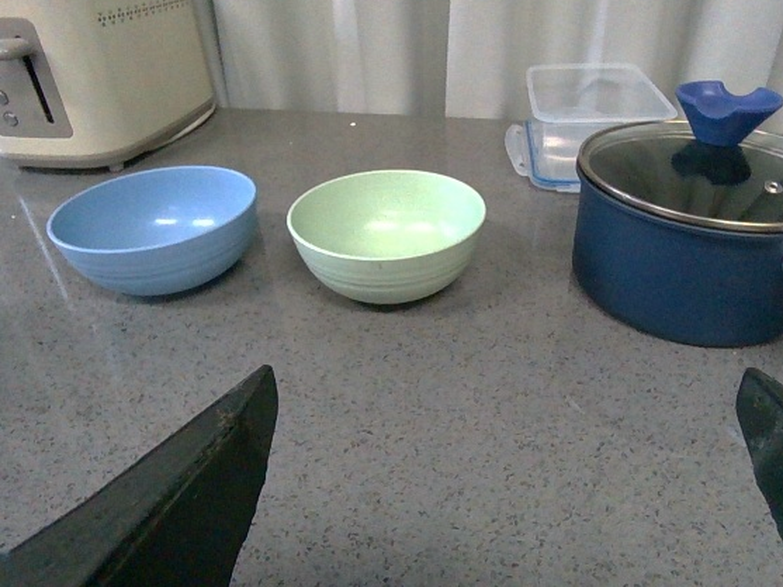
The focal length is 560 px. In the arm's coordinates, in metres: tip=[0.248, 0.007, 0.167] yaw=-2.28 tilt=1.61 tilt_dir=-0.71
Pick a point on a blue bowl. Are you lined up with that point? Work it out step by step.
Blue bowl: at (158, 231)
Where the gripper would land if lowered straight down: below the image
Gap right in the image: about -0.240 m
Gap up in the image: about 0.313 m
Image right, in the arm's axes = (cos(yaw), sin(yaw)) = (cos(-2.28), sin(-2.28)) = (-0.651, -0.759)
Image up, in the arm's axes = (-sin(yaw), cos(yaw)) = (0.759, -0.651)
Move = gap right * image right + gap up * image up = -0.240 * (-0.651, -0.759) + 0.313 * (0.759, -0.651) = (0.394, -0.022) m
New position = tip + move = (0.248, 0.007) + (0.394, -0.022) = (0.642, -0.015) m
Distance to move = sqrt(0.394^2 + (-0.022)^2) = 0.395 m
Lined up (within 0.02 m)? 0.395 >= 0.02, so no
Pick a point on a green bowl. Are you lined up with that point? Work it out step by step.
Green bowl: at (385, 235)
Where the gripper would land if lowered straight down: below the image
Gap right in the image: about -0.063 m
Gap up in the image: about 0.313 m
Image right, in the arm's axes = (cos(yaw), sin(yaw)) = (cos(-2.28), sin(-2.28)) = (-0.651, -0.759)
Image up, in the arm's axes = (-sin(yaw), cos(yaw)) = (0.759, -0.651)
Move = gap right * image right + gap up * image up = -0.063 * (-0.651, -0.759) + 0.313 * (0.759, -0.651) = (0.279, -0.156) m
New position = tip + move = (0.248, 0.007) + (0.279, -0.156) = (0.527, -0.149) m
Distance to move = sqrt(0.279^2 + (-0.156)^2) = 0.320 m
Lined up (within 0.02 m)? 0.320 >= 0.02, so no
